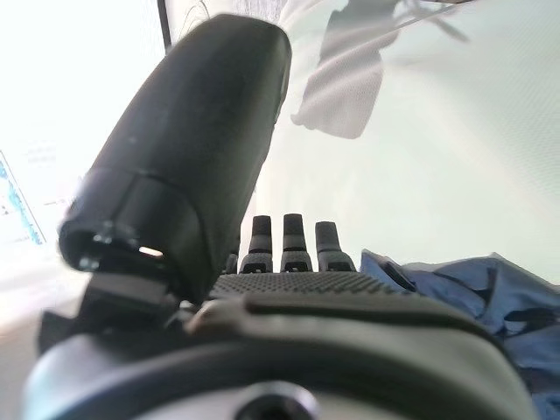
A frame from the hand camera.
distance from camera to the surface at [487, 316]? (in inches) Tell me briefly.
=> From the viewpoint of this photo, the surface at [487, 316] is 11.0 inches away.
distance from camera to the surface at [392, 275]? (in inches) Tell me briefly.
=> From the viewpoint of this photo, the surface at [392, 275] is 14.9 inches away.
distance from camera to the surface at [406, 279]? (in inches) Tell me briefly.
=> From the viewpoint of this photo, the surface at [406, 279] is 14.2 inches away.
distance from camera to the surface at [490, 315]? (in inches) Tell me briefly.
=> From the viewpoint of this photo, the surface at [490, 315] is 10.8 inches away.
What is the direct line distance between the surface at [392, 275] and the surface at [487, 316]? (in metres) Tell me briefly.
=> The surface at [392, 275] and the surface at [487, 316] sit about 0.114 metres from each other.
